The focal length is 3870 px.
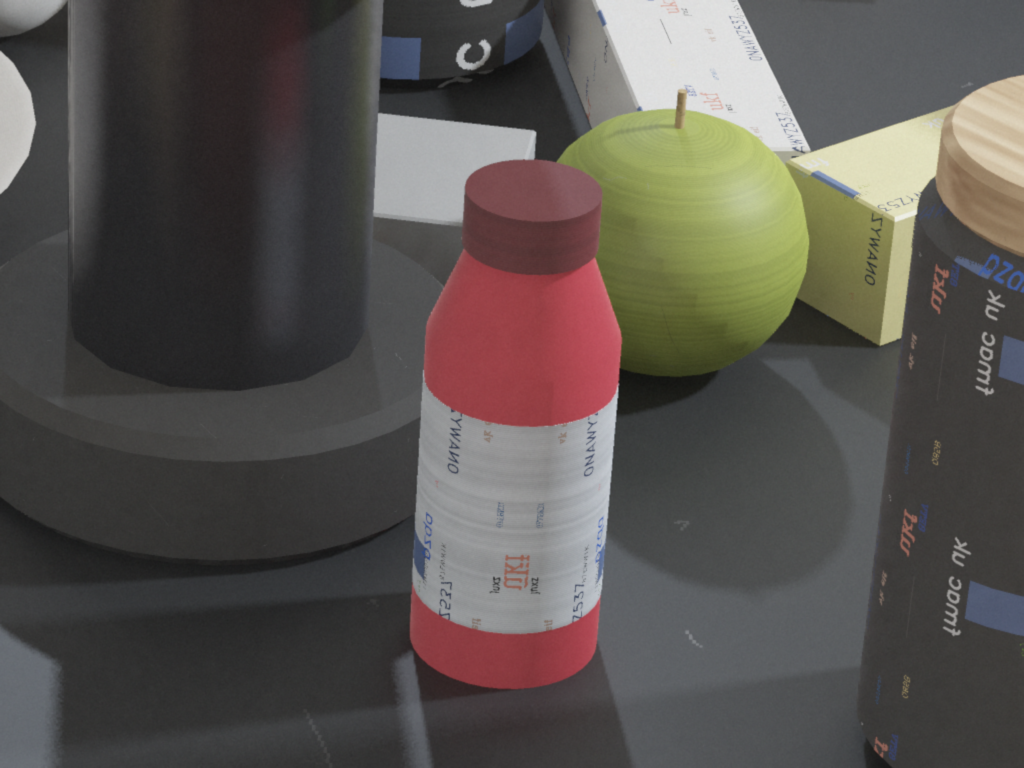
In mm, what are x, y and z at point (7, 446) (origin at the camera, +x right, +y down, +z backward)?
(-120, 15, -919)

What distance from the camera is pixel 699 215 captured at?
96.7 centimetres

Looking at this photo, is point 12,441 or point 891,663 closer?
point 891,663

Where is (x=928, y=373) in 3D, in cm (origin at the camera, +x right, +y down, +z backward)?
(8.7, -0.2, -80.5)

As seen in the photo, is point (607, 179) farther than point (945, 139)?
Yes

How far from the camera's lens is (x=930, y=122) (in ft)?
3.484

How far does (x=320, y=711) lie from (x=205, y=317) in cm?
10.3

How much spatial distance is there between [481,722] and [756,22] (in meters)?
0.401

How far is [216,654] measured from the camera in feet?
2.896

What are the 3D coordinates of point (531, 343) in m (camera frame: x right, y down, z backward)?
(0.004, -0.009, -0.837)

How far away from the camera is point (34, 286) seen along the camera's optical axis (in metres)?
0.957

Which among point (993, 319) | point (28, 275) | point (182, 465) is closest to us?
point (993, 319)

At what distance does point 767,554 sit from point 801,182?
0.139m

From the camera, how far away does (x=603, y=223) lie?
0.971 meters

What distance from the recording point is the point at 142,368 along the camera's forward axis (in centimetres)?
91.9

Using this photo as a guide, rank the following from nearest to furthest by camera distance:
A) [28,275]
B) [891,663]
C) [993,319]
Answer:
[993,319] → [891,663] → [28,275]

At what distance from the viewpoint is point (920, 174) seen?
1033 millimetres

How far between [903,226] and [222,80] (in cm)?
21.7

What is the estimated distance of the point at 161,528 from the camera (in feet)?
2.974

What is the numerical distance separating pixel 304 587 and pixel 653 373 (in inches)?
5.11

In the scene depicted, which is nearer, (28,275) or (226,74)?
(226,74)

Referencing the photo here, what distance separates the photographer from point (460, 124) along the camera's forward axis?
3.535 feet

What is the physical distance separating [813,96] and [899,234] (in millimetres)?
158
